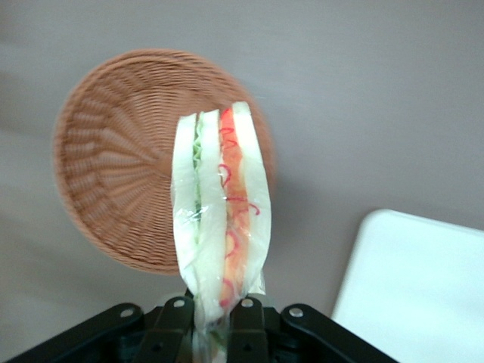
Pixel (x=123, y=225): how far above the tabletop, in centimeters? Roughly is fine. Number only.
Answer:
2
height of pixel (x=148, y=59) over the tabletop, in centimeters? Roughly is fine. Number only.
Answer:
6
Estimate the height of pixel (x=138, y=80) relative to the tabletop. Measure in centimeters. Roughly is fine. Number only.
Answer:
3
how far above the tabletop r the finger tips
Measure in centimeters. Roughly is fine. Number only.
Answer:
27
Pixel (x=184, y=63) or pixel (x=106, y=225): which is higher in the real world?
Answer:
pixel (x=184, y=63)
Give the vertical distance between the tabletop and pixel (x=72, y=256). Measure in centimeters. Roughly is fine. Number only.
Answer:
0
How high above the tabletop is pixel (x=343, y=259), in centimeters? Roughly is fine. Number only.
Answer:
0
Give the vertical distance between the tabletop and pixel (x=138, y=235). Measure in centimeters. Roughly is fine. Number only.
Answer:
2
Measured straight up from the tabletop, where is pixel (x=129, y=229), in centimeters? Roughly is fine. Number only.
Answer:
2
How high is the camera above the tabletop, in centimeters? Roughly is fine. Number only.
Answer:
42
